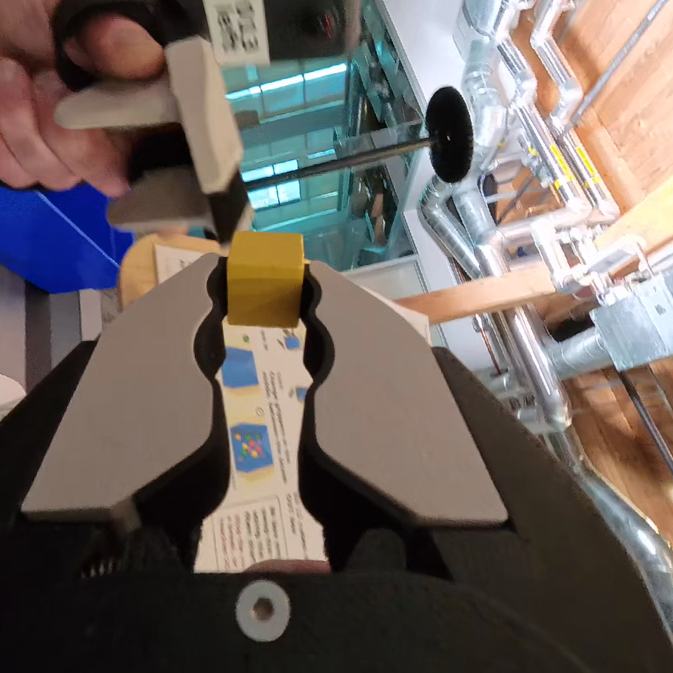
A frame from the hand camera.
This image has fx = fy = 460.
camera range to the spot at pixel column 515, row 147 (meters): 3.8
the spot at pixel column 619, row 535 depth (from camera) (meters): 3.1
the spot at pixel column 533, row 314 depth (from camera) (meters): 3.3
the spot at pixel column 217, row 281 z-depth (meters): 0.1
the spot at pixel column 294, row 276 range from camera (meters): 0.1
